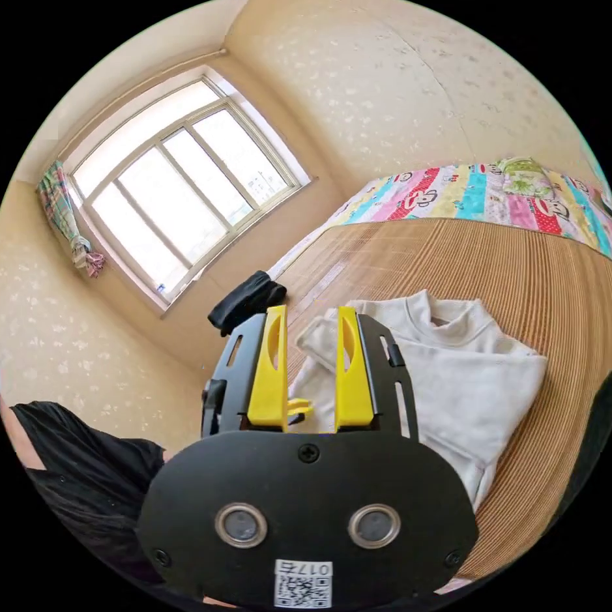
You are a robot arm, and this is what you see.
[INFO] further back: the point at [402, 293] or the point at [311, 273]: The point at [311, 273].
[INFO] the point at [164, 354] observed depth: 1.300 m.
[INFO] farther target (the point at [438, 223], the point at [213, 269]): The point at [213, 269].
